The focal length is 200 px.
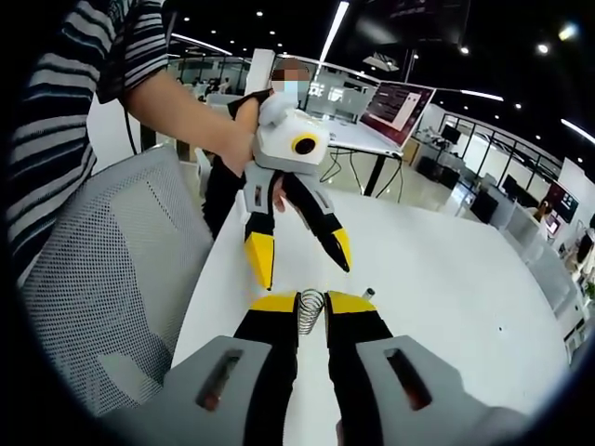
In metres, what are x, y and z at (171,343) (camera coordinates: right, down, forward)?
(-0.168, 0.163, 0.163)

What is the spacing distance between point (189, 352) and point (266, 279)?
0.147 metres

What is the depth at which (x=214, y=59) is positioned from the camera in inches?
140.27

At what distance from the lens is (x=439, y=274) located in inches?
14.93

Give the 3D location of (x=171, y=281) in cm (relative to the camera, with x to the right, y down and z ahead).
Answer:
(-17.6, 8.9, 20.5)

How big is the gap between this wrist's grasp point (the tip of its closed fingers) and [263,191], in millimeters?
115

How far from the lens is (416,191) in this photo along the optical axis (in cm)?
297.1

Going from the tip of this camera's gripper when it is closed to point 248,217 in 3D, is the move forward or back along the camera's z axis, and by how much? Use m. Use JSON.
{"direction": "forward", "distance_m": 0.041}

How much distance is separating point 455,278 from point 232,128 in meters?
0.576

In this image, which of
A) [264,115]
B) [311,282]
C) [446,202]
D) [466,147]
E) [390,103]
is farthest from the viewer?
[466,147]

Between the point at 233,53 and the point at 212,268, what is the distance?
5630 mm

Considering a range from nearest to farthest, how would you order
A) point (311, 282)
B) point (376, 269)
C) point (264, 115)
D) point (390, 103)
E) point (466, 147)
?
point (264, 115)
point (311, 282)
point (376, 269)
point (390, 103)
point (466, 147)

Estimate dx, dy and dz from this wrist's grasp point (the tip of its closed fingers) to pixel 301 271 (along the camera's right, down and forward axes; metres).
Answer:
(-0.010, 0.033, 0.184)

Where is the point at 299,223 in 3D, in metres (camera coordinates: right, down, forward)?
(-0.012, 0.022, 0.425)

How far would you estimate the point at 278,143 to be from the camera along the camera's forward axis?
18.9 centimetres

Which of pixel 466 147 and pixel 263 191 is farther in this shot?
pixel 466 147

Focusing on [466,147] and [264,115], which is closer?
[264,115]

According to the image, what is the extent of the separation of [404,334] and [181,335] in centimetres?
31.1

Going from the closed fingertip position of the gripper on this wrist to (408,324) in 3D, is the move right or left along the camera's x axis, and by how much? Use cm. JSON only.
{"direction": "right", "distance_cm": 16.4}

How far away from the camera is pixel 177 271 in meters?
0.220

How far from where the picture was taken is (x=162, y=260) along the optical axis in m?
0.198

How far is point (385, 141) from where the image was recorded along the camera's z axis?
614 millimetres

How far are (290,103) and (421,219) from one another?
62.0cm

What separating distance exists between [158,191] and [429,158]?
5.036 m

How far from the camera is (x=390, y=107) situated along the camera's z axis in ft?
2.039

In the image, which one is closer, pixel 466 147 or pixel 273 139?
pixel 273 139

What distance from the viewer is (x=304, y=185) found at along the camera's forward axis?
0.228 m
